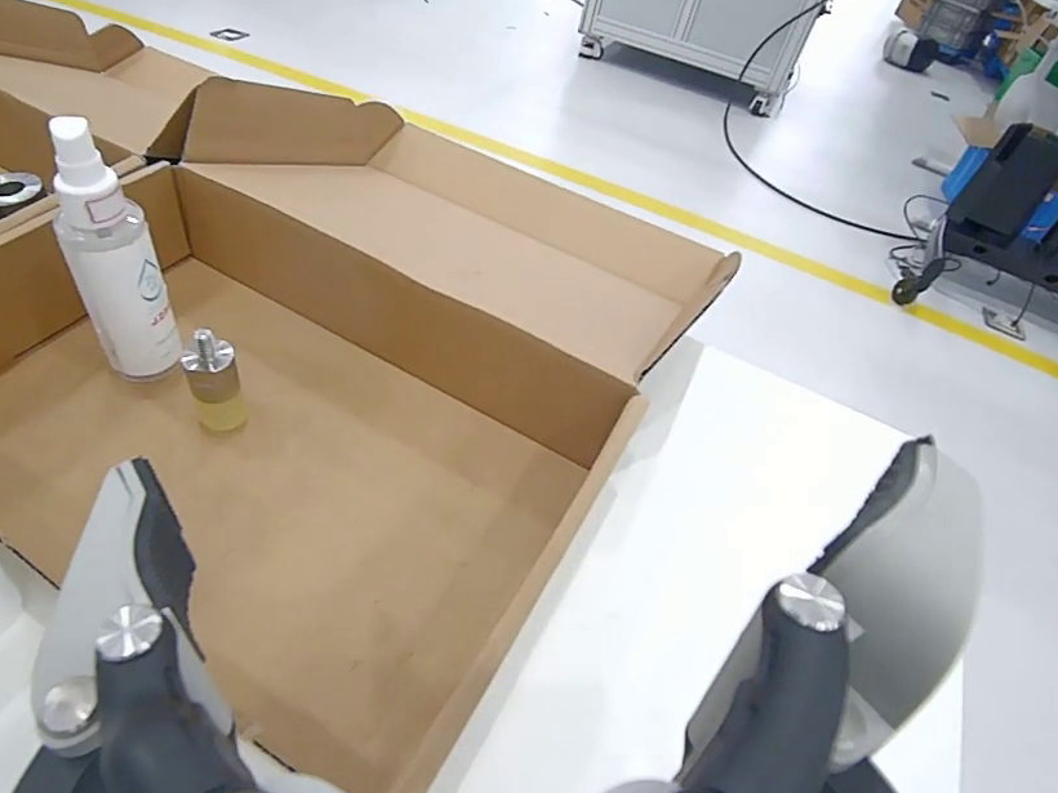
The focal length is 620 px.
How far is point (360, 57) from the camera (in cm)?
232.4
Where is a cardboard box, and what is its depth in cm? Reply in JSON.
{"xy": [447, 329], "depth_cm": 35.4}
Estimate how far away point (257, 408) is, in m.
0.352
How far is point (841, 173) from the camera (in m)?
2.262
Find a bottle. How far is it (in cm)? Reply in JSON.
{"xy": [102, 230], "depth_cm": 28.2}
